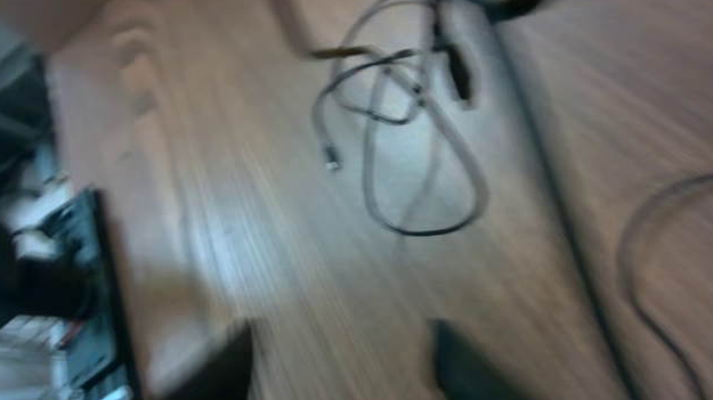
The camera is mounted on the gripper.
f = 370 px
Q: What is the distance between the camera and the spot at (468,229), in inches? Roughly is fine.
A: 12 inches
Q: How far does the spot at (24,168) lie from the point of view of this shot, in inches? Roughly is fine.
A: 80 inches
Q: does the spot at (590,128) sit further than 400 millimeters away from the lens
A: No
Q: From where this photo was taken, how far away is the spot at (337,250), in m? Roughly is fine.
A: 0.33 meters
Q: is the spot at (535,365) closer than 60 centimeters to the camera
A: Yes
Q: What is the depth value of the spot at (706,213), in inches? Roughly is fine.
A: 10 inches
